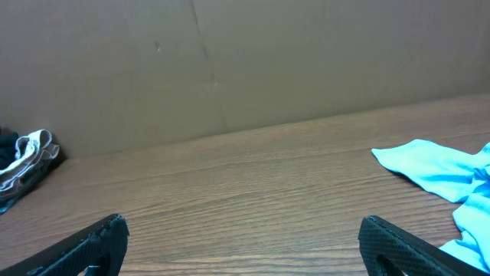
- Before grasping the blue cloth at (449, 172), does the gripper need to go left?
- No
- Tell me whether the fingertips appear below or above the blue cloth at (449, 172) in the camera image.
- In the camera image, the fingertips are below the blue cloth at (449, 172).
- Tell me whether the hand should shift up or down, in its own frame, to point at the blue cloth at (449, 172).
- It's down in the gripper's frame.
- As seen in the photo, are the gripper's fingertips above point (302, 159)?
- No.
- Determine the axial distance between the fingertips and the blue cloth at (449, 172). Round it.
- Something like 22 cm.
